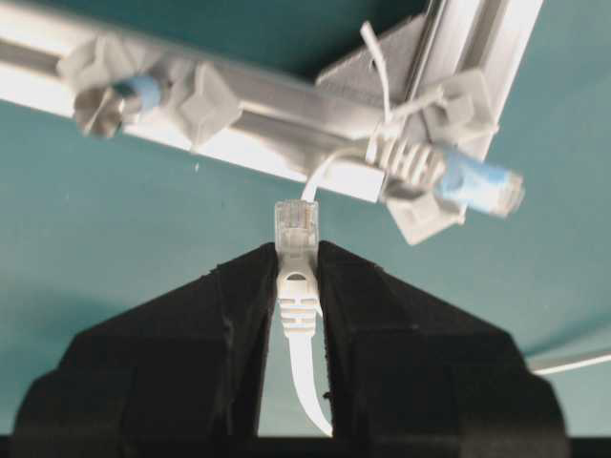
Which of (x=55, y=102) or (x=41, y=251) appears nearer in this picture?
(x=55, y=102)

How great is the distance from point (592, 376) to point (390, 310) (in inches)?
7.62

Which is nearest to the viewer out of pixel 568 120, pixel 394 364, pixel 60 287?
pixel 394 364

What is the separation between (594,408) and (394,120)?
158 mm

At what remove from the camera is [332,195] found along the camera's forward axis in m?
0.235

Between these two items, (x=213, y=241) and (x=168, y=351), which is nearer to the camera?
(x=168, y=351)

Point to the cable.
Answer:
[297, 315]

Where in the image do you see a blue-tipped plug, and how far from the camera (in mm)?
[476, 182], 165 mm

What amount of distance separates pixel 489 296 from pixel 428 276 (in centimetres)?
2.6

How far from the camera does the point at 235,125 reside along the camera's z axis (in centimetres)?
19.8

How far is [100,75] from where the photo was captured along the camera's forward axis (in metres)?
0.187

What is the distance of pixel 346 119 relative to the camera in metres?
0.198

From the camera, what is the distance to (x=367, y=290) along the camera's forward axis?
107mm

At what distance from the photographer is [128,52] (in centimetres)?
18.9

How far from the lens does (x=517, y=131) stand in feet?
0.742

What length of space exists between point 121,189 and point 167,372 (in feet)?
0.563

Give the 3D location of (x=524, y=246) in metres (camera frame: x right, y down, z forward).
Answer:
(0.086, 0.004, 0.239)

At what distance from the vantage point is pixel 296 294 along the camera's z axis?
15.6 cm

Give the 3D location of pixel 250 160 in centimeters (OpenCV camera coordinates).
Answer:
(-1.7, -2.5, 20.2)
